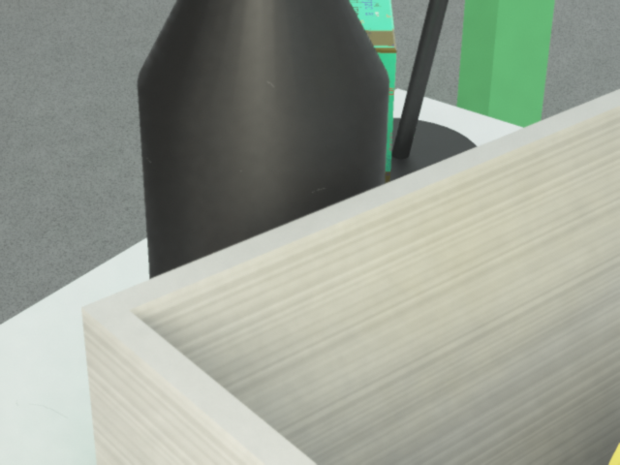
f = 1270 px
camera to point x=126, y=122 distance pls
[a] 138.4 cm [b] 260.4 cm [c] 39.1 cm [d] 73.5 cm
-> [b] 260.4 cm
Estimate how far from the lens point x=180, y=0 is.
[a] 42.3 cm [b] 84.7 cm [c] 169.6 cm [d] 339.8 cm
-> [a] 42.3 cm
Depth of point x=398, y=93 from the viewer?
[a] 98.5 cm [b] 354.9 cm [c] 187.0 cm
-> [a] 98.5 cm
